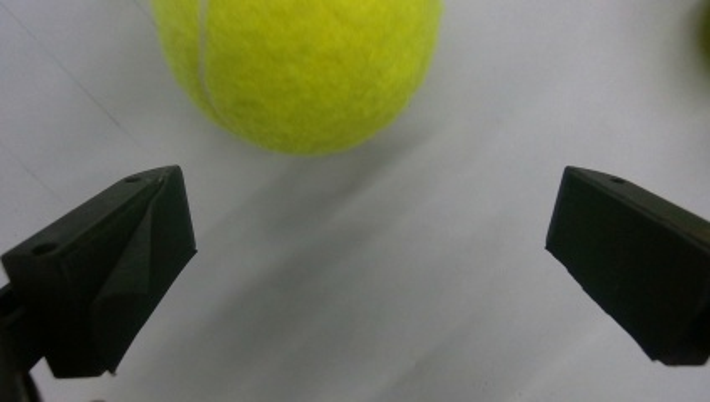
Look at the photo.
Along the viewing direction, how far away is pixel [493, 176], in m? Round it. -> 0.14 m
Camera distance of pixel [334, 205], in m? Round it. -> 0.13 m
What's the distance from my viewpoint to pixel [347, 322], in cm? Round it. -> 14 cm
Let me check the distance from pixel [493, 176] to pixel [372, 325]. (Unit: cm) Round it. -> 7 cm
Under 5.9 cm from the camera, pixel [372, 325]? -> No
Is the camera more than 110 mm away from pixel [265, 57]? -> No
